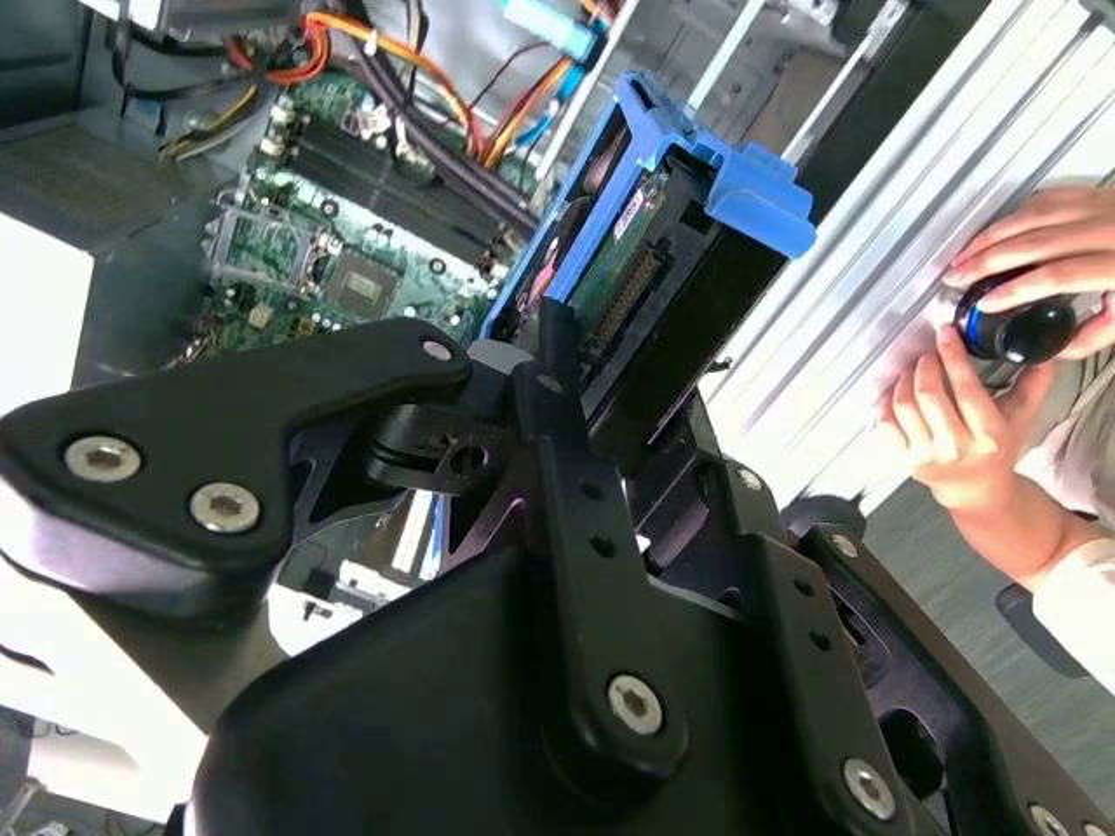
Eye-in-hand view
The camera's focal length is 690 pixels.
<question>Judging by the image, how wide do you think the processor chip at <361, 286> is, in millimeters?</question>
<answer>roughly 41 millimeters</answer>
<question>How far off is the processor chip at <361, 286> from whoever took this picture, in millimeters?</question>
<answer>roughly 454 millimeters</answer>
